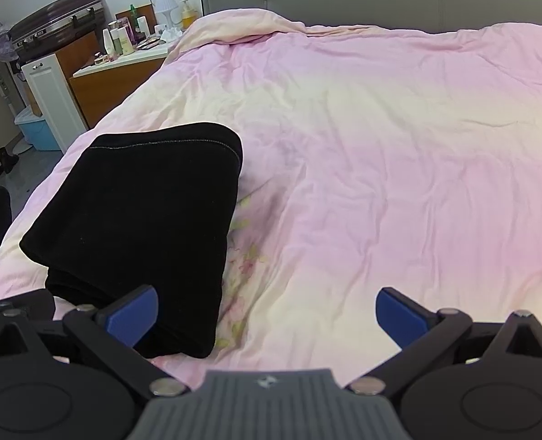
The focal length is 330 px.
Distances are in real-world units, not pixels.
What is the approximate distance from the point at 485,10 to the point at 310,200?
3.239 ft

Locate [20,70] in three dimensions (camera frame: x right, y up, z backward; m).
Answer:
(-1.703, 0.999, -1.650)

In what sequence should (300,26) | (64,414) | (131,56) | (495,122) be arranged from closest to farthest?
(64,414), (495,122), (300,26), (131,56)

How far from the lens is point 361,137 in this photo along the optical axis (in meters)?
0.52

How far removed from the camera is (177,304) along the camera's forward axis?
30.0 cm

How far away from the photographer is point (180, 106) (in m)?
0.67

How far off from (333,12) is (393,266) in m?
0.99

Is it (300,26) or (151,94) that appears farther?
(300,26)

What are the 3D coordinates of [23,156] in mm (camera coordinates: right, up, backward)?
(-1805, 447, -1945)

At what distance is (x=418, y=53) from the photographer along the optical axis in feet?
2.29

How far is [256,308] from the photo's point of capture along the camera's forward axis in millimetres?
332

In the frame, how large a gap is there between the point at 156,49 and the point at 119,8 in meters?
0.57

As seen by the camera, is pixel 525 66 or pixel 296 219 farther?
pixel 525 66

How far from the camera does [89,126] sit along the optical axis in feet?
4.95

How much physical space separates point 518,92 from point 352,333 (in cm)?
65.0

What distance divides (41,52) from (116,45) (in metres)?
0.48

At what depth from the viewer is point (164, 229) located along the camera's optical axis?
334mm

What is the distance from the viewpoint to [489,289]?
29.7 cm

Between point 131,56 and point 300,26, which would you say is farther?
point 131,56

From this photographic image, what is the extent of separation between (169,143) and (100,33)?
1.60 metres

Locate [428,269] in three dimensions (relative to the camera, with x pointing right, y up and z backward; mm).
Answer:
(168, -54, -330)

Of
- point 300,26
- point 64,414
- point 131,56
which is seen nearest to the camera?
point 64,414

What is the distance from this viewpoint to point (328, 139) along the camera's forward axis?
1.687 ft
